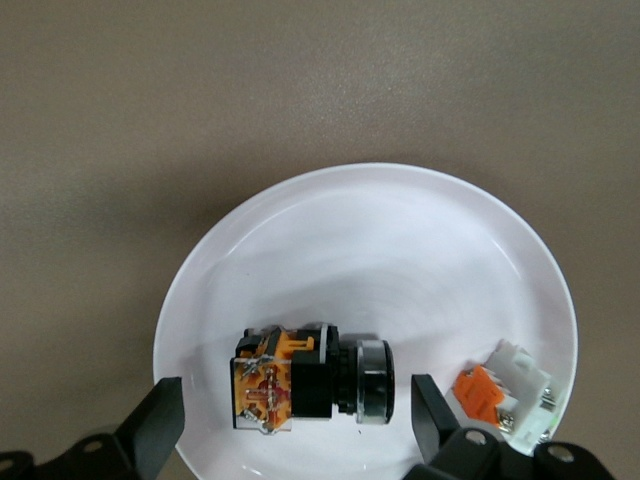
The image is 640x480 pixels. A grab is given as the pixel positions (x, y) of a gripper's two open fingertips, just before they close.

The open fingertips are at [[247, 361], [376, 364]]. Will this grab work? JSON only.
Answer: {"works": false, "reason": "too_narrow"}

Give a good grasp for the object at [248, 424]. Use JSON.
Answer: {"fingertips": [[332, 293], [334, 422]]}

